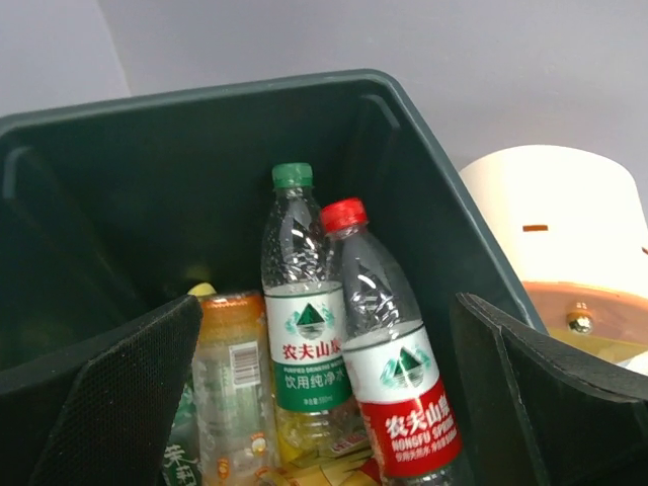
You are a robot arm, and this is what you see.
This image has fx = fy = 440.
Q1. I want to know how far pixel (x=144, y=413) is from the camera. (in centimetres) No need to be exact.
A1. about 11 centimetres

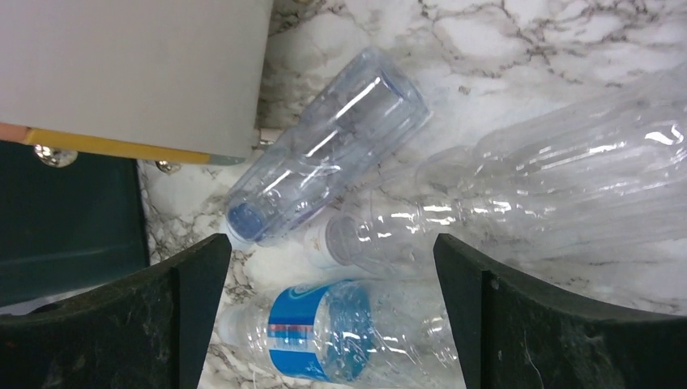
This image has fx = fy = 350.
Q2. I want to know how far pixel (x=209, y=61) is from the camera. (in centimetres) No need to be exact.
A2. about 20 centimetres

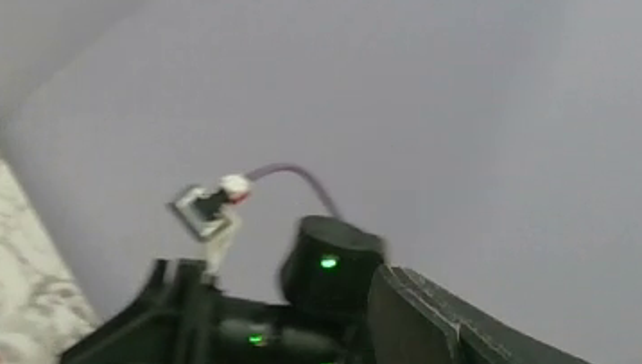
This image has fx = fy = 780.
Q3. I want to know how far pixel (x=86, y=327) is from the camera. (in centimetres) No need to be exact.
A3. about 101 centimetres

